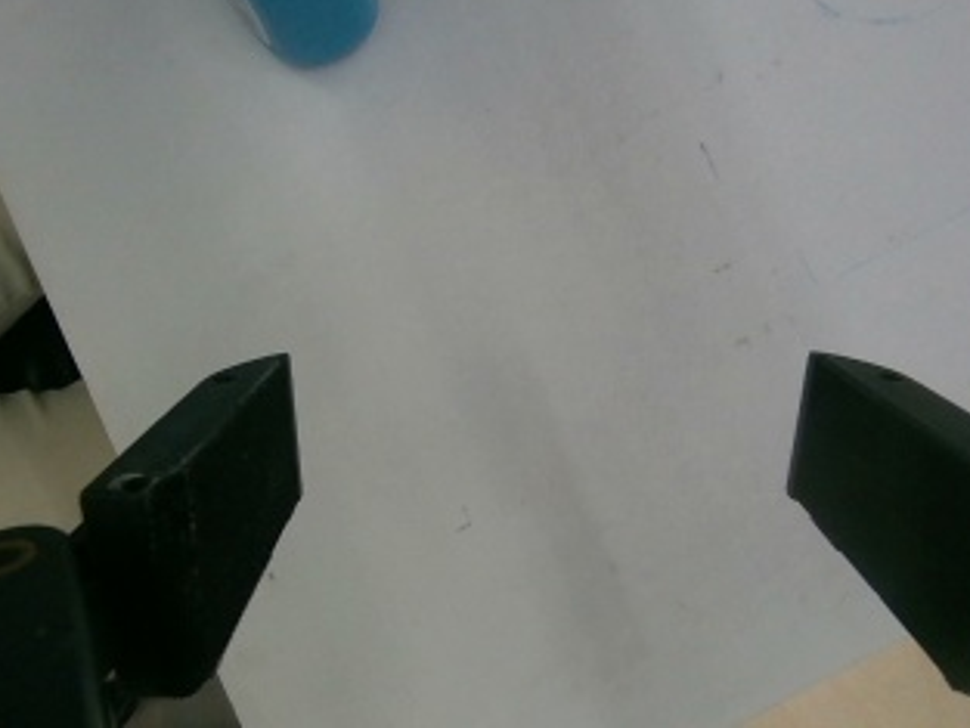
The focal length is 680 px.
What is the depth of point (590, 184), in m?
0.242
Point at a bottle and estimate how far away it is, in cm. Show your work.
Pixel: (308, 20)
Edge pixels: (252, 26), (373, 26)
Size in pixels = 373 - 252 = 121 px
Physical size ~ 4.0 cm
Depth = focal length * physical size / size in pixels = 680 * 4.0 / 121 = 22.5 cm
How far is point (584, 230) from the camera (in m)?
0.240
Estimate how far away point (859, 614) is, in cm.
23.0
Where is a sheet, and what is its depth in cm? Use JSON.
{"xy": [571, 264], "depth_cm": 24.0}
